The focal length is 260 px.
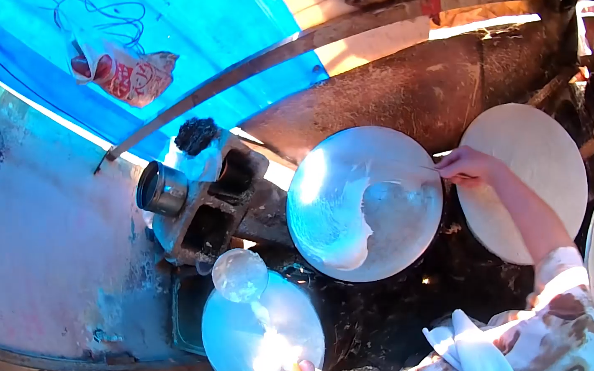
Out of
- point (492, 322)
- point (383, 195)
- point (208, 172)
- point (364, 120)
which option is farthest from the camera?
point (364, 120)

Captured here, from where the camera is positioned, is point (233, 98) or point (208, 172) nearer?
point (208, 172)

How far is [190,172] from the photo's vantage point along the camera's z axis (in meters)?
0.647

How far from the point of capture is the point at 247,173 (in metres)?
0.751

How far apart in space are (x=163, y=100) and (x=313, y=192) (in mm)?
542

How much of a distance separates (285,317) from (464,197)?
0.471 metres

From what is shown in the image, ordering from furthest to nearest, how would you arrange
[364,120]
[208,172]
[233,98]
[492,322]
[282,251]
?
[282,251]
[364,120]
[233,98]
[208,172]
[492,322]

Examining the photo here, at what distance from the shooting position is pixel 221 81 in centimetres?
60.9

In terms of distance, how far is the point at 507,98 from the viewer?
2.248 feet

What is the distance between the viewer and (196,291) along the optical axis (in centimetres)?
109.8

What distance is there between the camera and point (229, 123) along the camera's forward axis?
0.849m

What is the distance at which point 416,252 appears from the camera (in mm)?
487

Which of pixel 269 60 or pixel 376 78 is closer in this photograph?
pixel 269 60

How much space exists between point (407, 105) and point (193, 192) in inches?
28.97

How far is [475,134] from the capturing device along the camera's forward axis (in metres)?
0.477

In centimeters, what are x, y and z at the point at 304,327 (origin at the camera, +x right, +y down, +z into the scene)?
(1.8, 32.1, 51.6)

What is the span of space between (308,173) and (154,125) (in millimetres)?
569

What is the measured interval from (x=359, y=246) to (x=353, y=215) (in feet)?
0.232

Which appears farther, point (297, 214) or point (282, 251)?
point (282, 251)

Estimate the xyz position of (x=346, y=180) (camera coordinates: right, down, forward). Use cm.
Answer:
(11.6, -1.2, 59.2)

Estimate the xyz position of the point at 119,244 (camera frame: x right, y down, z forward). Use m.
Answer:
(-0.734, 0.252, 0.857)

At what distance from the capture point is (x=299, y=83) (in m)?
0.724

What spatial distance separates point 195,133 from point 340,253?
18.98 inches
